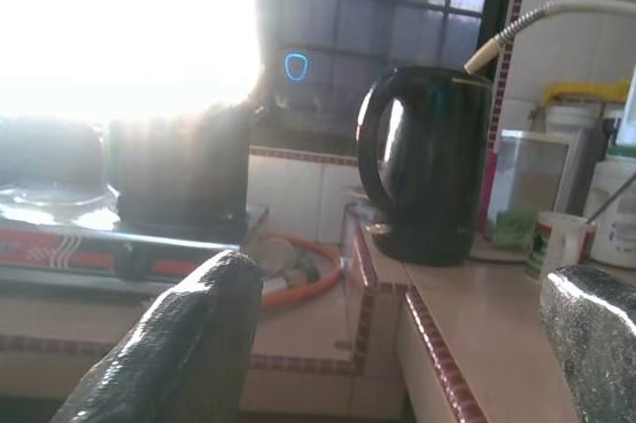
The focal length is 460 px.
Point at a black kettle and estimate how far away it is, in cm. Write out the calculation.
Pixel: (427, 155)
Edge pixels: (357, 160), (482, 170)
Size in pixels = sqrt((482 - 357)**2 + (170 - 160)**2) = 125 px
Actual size ~ 17.0 cm
Distance = focal length * actual size / size in pixels = 460 * 17.0 / 125 = 62.6 cm
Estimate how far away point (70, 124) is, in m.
0.924
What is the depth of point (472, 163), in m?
0.612
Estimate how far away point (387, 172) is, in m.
0.615
